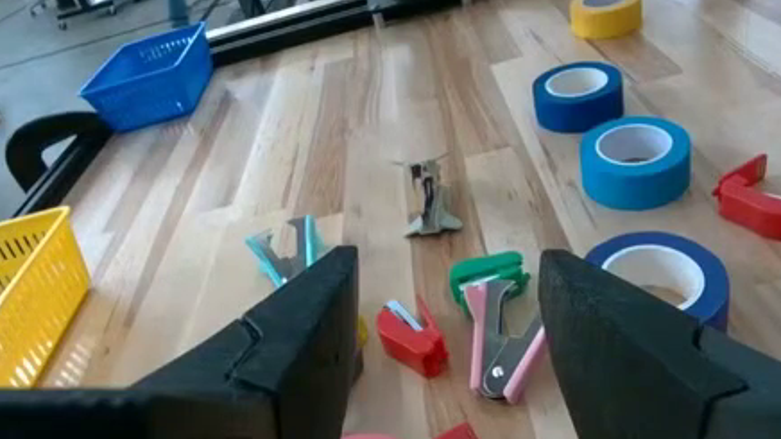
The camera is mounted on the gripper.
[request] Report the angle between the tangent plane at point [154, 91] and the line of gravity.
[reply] ~9 degrees
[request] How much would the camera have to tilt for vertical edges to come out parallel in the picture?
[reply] ~36 degrees
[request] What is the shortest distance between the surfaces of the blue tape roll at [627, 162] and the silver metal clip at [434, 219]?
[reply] ~7.5 cm
